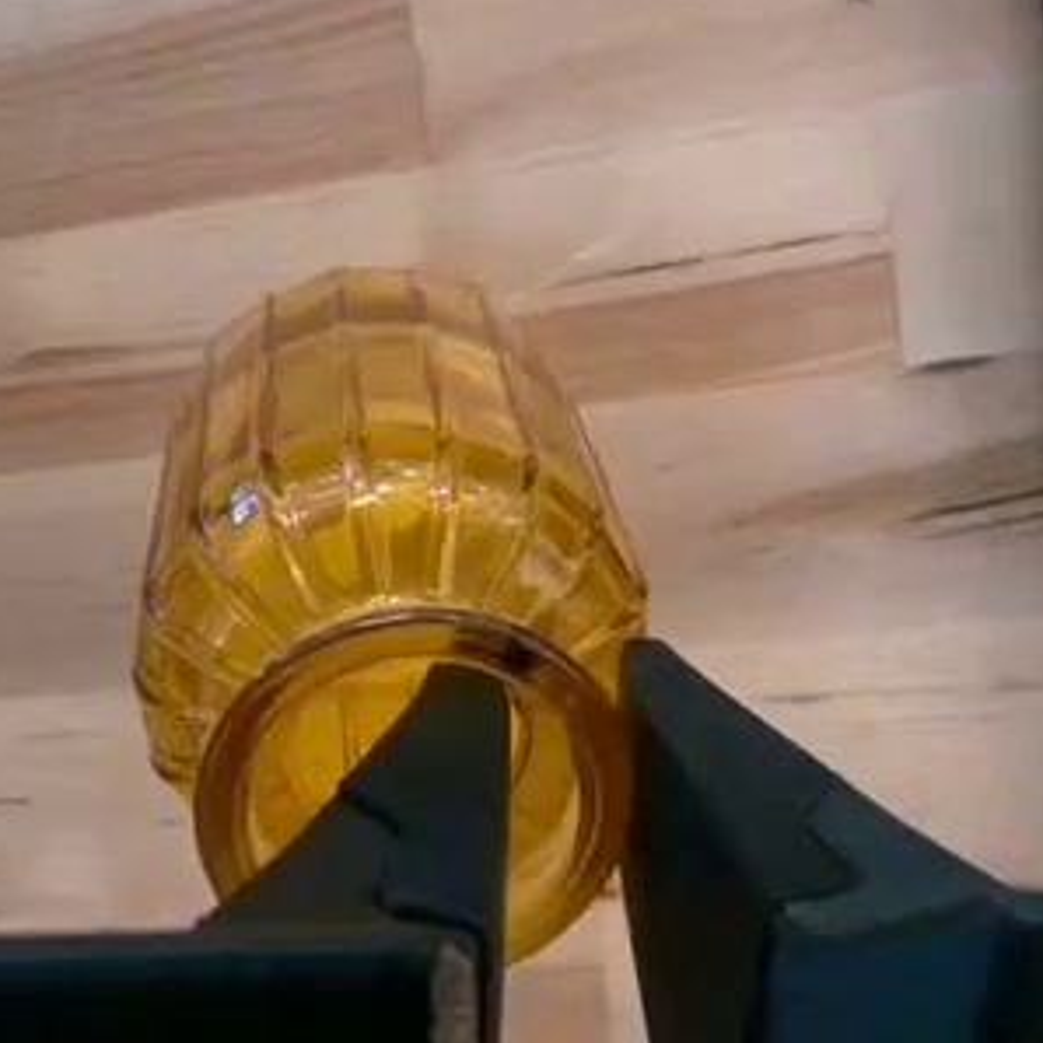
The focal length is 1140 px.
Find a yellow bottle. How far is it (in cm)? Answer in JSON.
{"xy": [393, 540], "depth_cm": 10.1}
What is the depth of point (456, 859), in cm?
6.6
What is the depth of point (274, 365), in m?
0.125
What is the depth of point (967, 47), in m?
0.180
